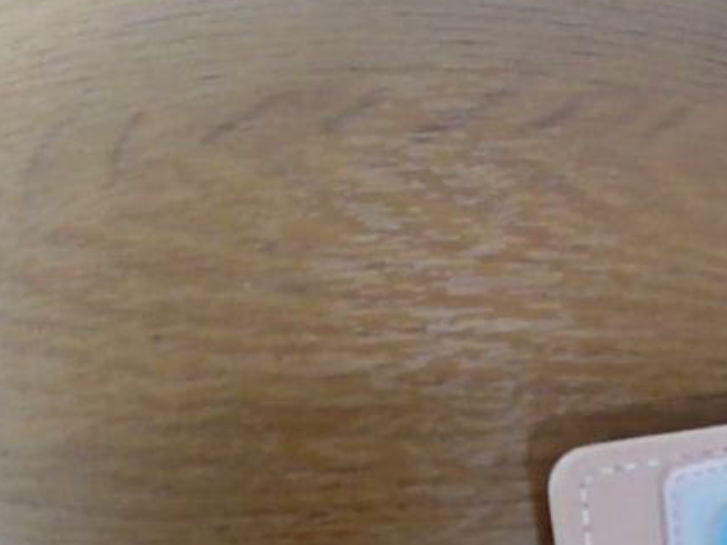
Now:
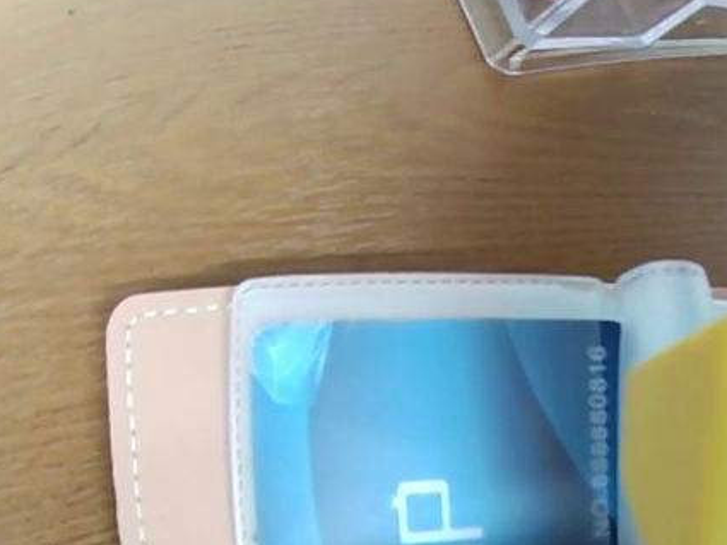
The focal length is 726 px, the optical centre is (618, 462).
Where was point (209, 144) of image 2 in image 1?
[708, 176]
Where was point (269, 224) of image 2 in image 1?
out of view
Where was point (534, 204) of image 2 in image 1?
out of view
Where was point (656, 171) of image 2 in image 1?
out of view
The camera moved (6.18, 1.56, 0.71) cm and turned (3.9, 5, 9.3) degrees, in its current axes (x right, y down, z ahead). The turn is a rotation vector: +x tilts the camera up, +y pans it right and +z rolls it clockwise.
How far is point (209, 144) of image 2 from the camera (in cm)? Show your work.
Same point in image 1: (708, 176)
Lens distortion: too large to triangulate
Depth by eye ≈ 9.0 cm
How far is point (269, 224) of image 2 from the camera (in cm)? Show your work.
Same point in image 1: out of view, so can't triangulate
Depth by eye ≈ 9.4 cm
